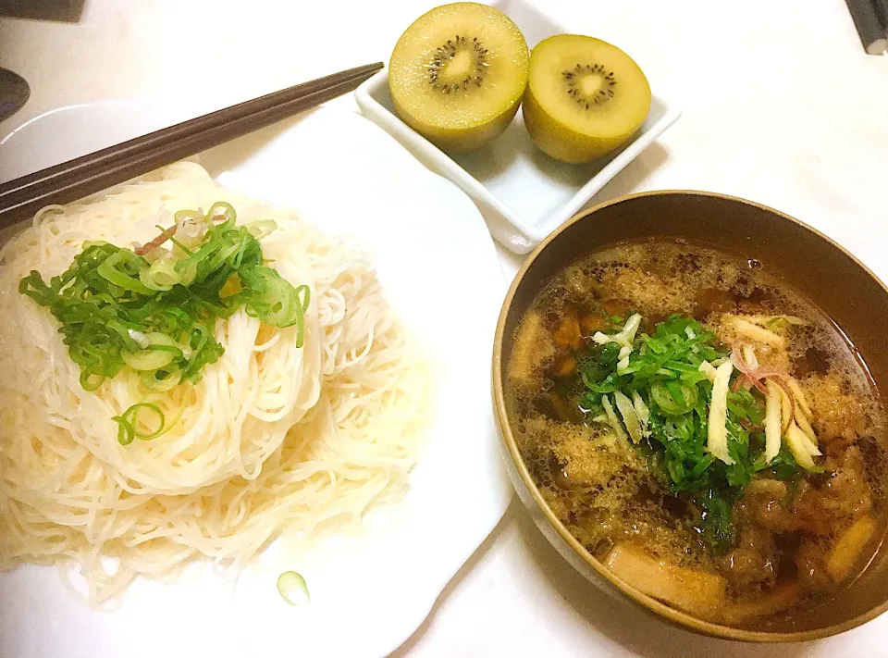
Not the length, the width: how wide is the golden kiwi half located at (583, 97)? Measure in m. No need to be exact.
0.05
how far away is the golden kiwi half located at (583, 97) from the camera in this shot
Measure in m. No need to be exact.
0.31
